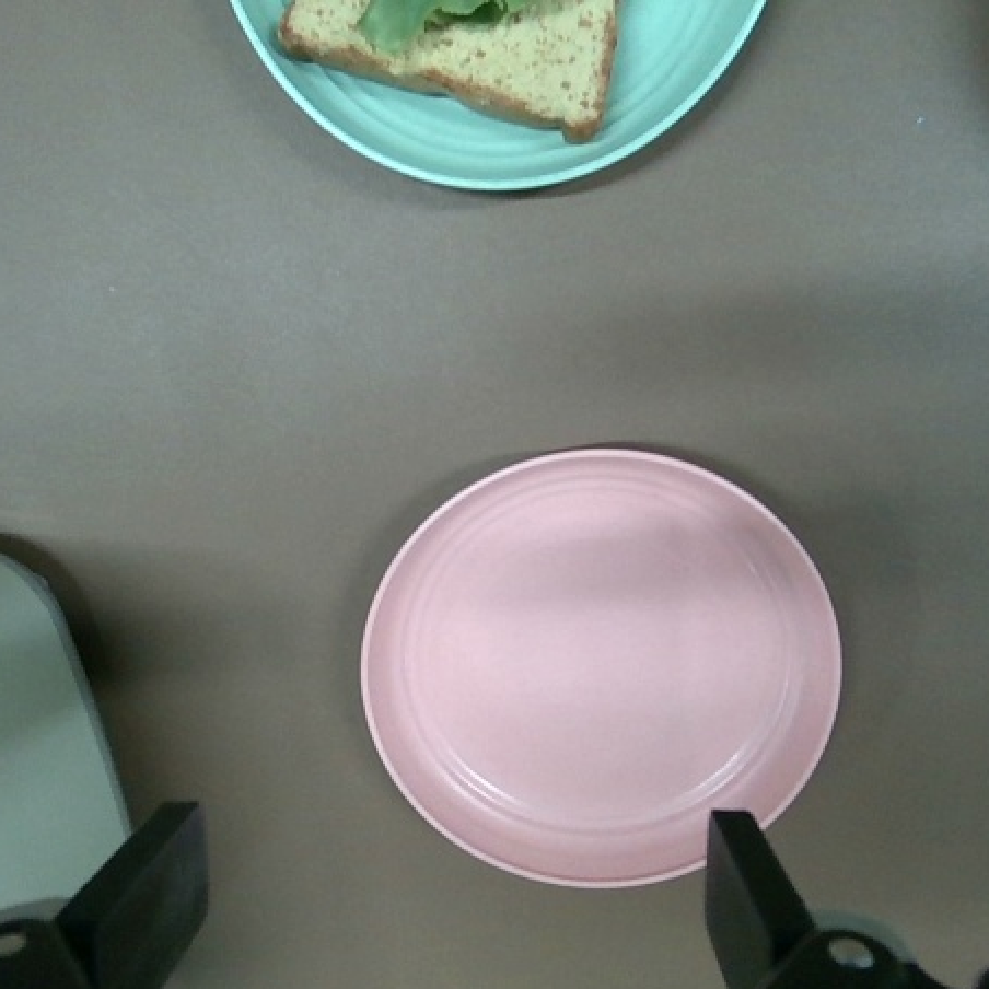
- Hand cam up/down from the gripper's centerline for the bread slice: up
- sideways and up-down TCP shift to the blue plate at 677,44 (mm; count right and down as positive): 69, -225
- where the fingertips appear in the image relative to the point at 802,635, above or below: below
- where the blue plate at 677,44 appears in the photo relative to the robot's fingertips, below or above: above
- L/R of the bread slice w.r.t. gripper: right
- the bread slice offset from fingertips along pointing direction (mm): 148
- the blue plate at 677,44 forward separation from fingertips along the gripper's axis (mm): 157
